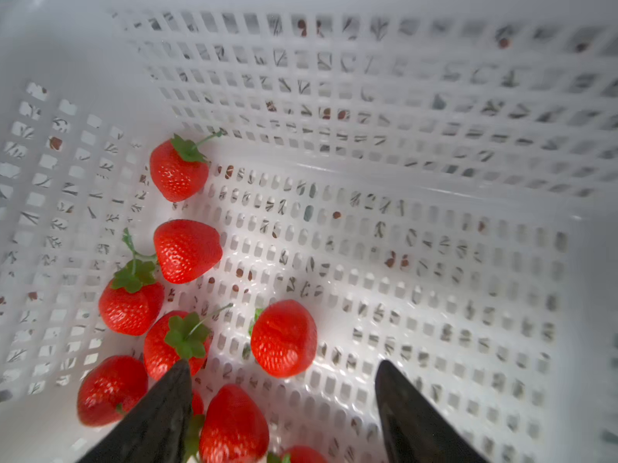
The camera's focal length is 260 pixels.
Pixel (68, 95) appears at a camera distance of 0.127 m.
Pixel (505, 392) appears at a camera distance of 0.157 m.
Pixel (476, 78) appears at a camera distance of 0.097 m.
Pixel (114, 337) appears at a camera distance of 0.185 m.
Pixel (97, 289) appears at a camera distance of 0.167 m.
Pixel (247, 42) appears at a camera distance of 0.106 m.
